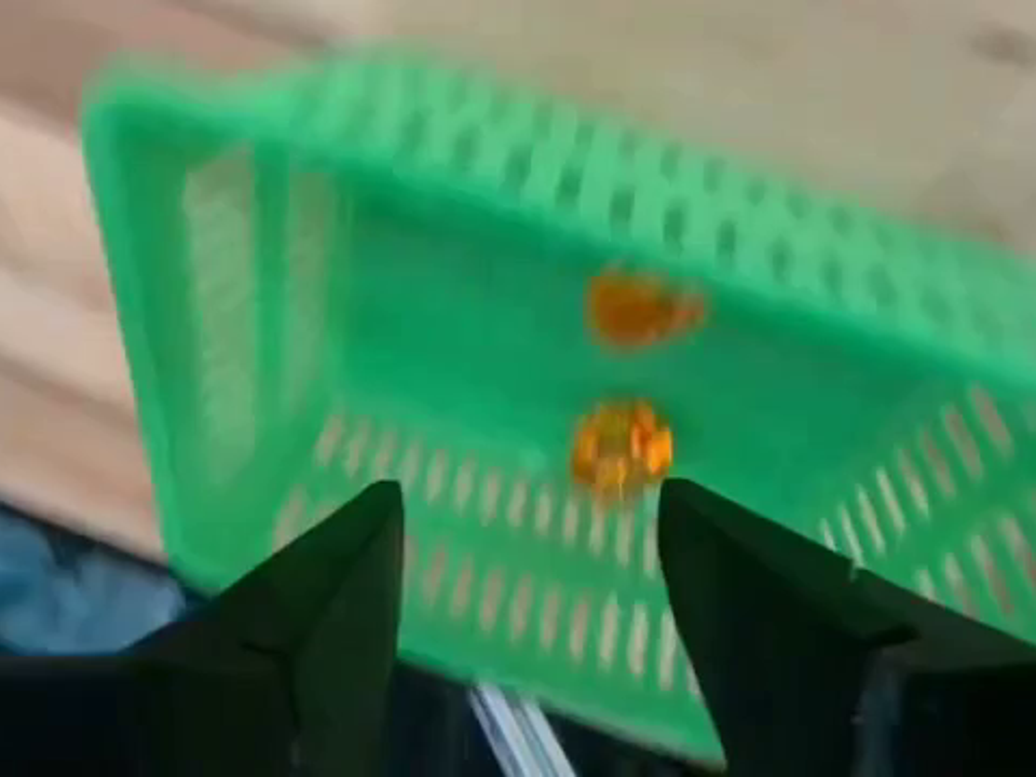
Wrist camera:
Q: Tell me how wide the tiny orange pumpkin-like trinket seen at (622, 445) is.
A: Roughly 2.3 cm
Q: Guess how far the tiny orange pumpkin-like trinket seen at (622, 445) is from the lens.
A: Roughly 16.0 cm
